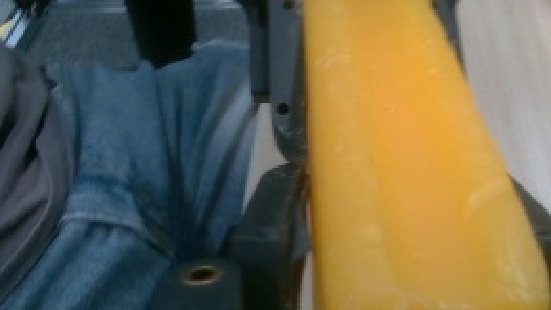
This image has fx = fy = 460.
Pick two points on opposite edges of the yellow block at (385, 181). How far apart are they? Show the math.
Physical span ~ 3.2 cm
Opposite edges: (312, 185), (509, 176)
Apparent span = sqrt((509 - 312)**2 + (185 - 176)**2) = 197 px
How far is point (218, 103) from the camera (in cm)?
30.1
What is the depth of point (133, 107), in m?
0.287
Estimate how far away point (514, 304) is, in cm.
6.1
